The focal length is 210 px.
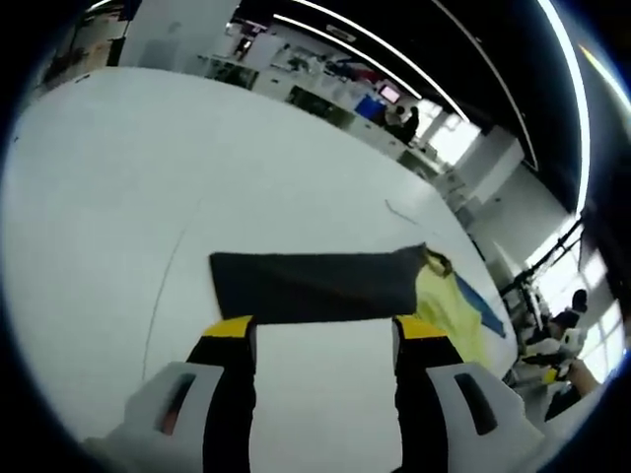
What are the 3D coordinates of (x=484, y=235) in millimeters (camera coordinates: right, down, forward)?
(3791, 82, 3870)

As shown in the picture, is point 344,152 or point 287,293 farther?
point 344,152

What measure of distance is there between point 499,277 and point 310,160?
8.103 feet

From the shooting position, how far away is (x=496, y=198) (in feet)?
12.188

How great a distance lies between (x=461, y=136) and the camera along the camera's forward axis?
4.068 m

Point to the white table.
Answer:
(108, 177)

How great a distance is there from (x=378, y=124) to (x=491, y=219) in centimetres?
375.4

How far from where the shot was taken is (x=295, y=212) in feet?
1.153

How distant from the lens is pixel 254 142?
0.453 metres

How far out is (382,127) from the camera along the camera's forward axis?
2.304 metres

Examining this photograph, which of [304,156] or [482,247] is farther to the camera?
[482,247]

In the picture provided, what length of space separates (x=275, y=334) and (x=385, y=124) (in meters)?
2.696

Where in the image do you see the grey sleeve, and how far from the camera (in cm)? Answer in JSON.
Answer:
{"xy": [311, 284], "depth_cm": 26.6}

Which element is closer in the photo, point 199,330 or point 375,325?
point 199,330

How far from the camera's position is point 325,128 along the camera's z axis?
0.863 metres

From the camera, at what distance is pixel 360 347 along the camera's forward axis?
0.235 m

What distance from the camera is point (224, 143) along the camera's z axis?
385 mm

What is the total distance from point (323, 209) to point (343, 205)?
0.068 meters

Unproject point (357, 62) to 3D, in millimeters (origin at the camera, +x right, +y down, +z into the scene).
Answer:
(949, -4762, 4422)
